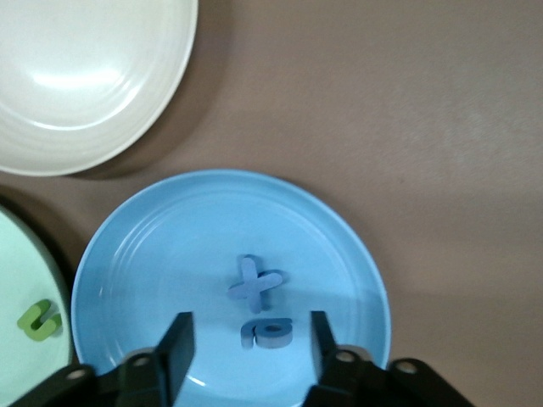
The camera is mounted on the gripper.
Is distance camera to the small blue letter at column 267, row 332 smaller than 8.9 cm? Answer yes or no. No
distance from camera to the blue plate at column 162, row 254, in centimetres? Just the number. 21.6
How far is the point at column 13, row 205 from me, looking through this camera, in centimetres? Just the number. 23.4
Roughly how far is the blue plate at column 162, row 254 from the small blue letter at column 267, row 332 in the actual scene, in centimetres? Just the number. 8.5
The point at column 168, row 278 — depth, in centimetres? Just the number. 22.0
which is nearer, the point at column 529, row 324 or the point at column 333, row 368 point at column 333, row 368
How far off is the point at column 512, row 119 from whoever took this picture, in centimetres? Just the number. 19.7
